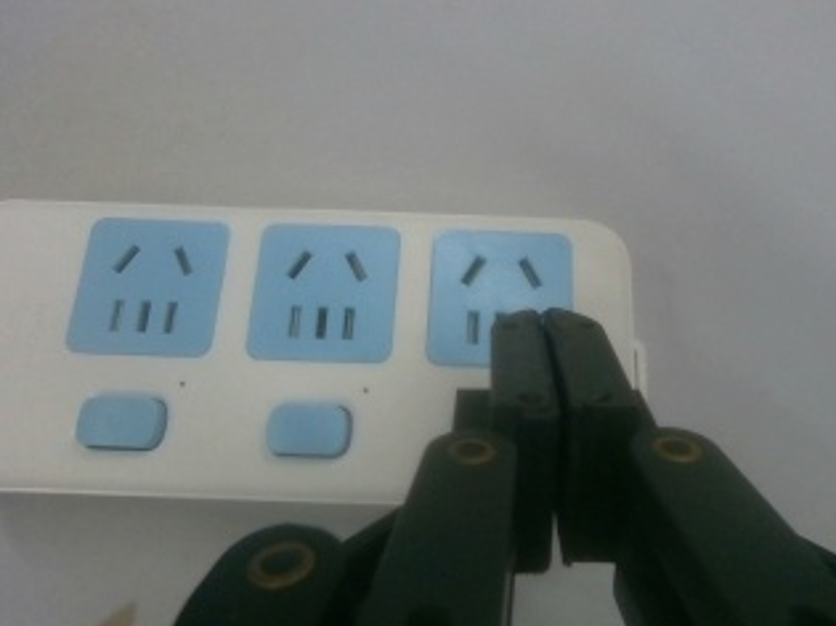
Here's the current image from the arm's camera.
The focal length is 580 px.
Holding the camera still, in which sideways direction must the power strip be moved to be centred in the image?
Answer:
right
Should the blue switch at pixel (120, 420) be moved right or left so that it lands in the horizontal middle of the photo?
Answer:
right
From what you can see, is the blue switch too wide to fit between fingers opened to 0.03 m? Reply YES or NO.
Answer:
NO.
